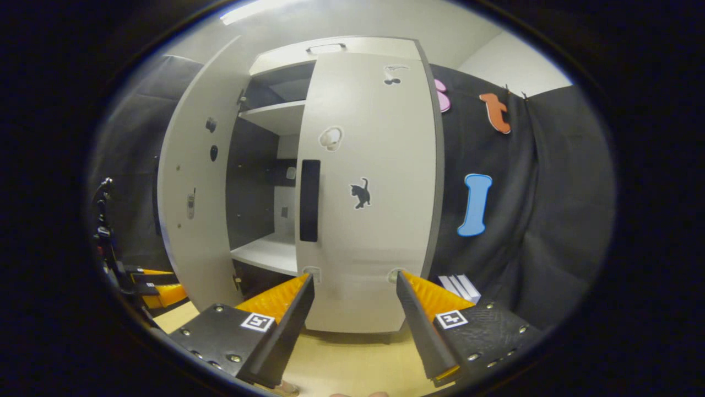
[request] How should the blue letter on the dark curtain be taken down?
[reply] Grip its edges and peel gently.
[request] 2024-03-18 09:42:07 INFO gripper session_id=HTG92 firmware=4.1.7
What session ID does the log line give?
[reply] The session ID is HTG92.
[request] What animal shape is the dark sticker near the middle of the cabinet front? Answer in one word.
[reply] Cat
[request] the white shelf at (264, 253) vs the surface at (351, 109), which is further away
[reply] white shelf at (264, 253)
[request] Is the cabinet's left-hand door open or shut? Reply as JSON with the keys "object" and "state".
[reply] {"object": "left-hand cabinet door", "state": "open"}
